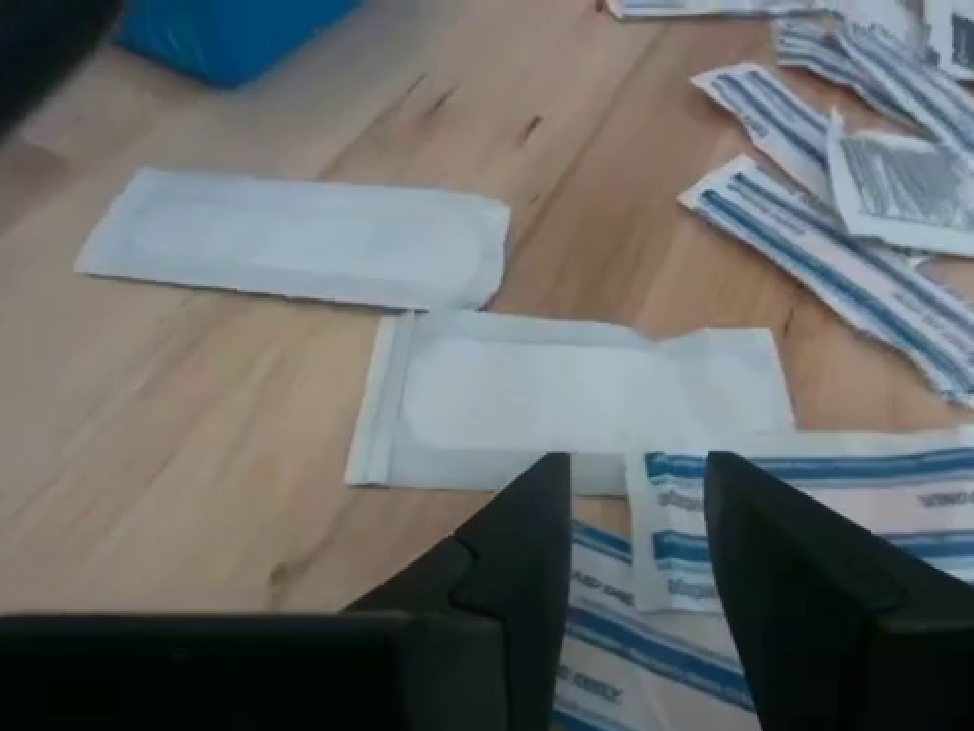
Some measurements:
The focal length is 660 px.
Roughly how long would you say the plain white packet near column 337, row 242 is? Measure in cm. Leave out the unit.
9.1
